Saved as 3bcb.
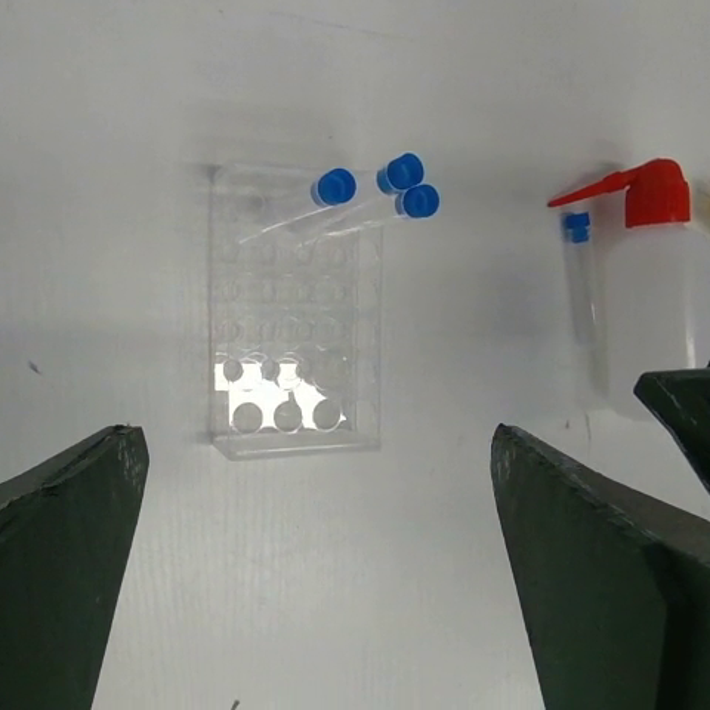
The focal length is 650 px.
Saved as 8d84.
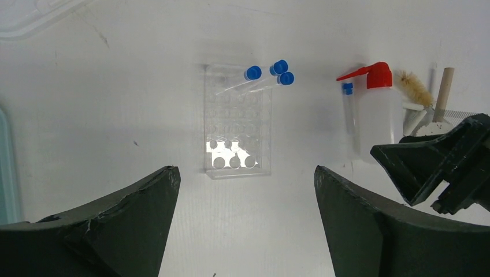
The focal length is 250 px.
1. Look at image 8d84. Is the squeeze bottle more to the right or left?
right
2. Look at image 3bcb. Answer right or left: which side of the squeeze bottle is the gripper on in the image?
left
